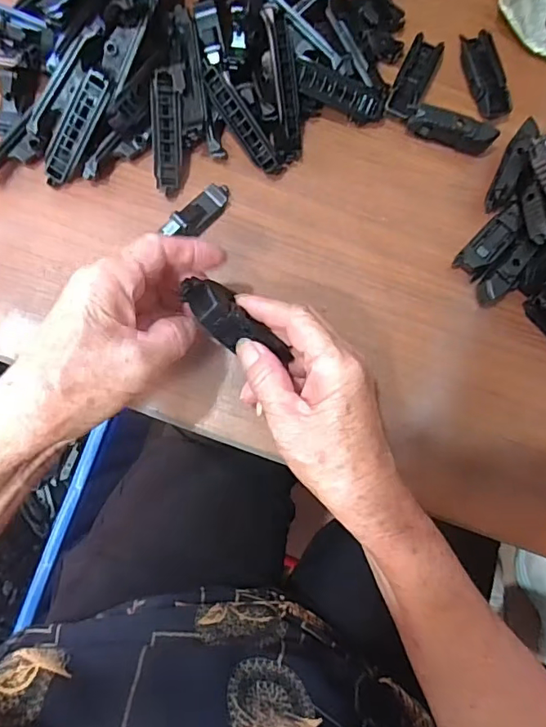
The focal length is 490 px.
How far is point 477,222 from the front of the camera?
1.177ft

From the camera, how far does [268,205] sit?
356 mm

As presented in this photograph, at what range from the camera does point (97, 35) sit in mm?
318

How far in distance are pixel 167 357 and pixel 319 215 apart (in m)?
0.174

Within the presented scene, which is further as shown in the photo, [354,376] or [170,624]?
[170,624]

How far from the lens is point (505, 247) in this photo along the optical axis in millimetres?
342

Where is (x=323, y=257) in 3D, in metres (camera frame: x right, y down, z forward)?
(0.036, -0.076, 0.354)

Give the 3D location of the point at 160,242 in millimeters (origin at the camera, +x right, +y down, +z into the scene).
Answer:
(-58, -63, 257)

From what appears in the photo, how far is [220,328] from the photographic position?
28.4cm

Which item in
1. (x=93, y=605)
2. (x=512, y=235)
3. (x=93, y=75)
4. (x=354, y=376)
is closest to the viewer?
(x=354, y=376)

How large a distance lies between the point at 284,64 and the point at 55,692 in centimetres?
41.4

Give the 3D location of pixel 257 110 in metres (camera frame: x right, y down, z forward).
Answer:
(-0.011, -0.176, 0.344)

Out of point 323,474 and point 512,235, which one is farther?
point 512,235

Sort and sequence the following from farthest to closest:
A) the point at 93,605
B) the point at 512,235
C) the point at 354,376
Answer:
the point at 93,605 → the point at 512,235 → the point at 354,376

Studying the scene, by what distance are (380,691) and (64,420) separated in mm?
316

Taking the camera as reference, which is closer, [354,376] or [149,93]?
[354,376]

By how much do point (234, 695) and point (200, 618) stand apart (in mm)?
69

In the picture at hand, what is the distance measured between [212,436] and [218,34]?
28.0 centimetres

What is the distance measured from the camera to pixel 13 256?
341mm

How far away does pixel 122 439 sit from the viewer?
0.642m

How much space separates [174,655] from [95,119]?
35.3 cm

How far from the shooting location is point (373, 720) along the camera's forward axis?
1.117 ft

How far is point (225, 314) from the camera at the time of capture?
279mm
